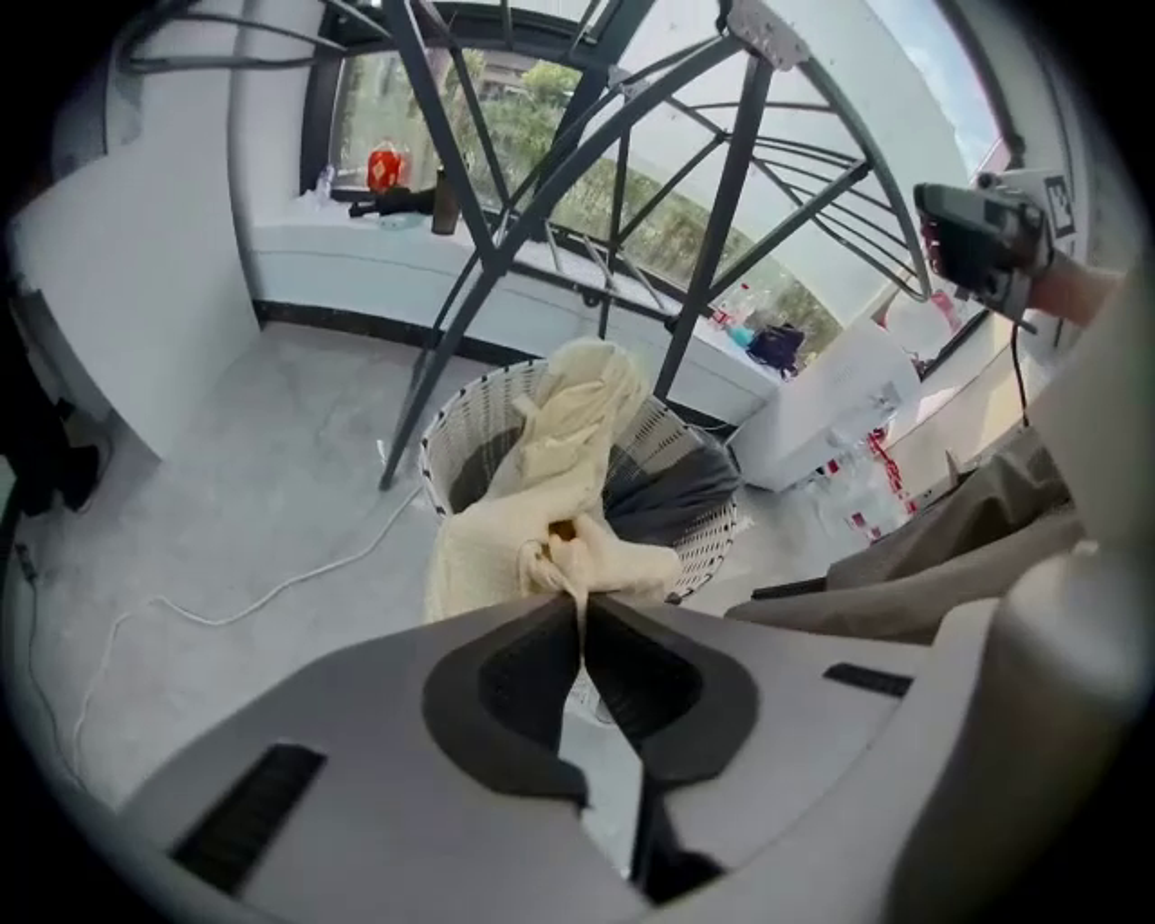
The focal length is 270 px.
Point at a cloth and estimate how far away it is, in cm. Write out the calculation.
Location: (656, 508)
Edges: (659, 473), (689, 526)
Size in the image = √((689 - 659)² + (526 - 473)²) = 61 px
True size ≈ 10.3 cm
Depth = focal length × true size / size in the image = 270 × 10.3 / 61 = 45.6 cm
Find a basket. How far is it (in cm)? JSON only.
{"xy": [471, 434], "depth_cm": 37.9}
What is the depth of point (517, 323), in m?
0.81
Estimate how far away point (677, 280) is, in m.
1.01
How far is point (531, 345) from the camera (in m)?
0.89
